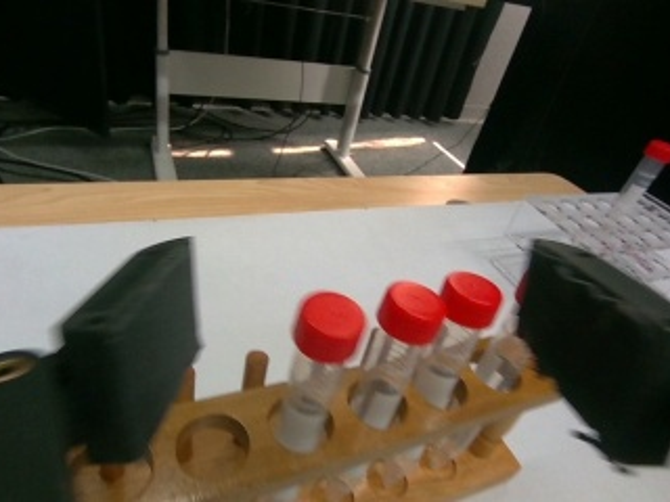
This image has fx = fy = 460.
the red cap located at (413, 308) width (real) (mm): 19
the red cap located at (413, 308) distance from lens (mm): 141
